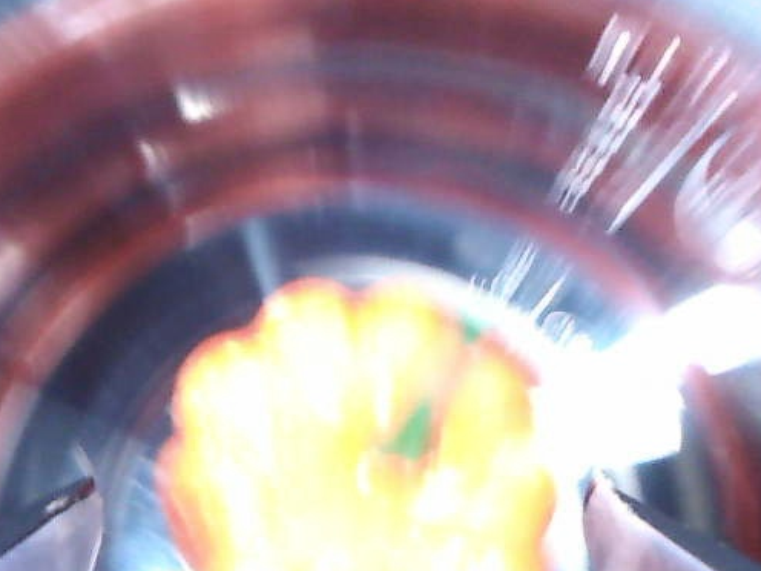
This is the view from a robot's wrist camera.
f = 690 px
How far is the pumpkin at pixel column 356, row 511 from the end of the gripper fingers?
Distance is 16 mm.
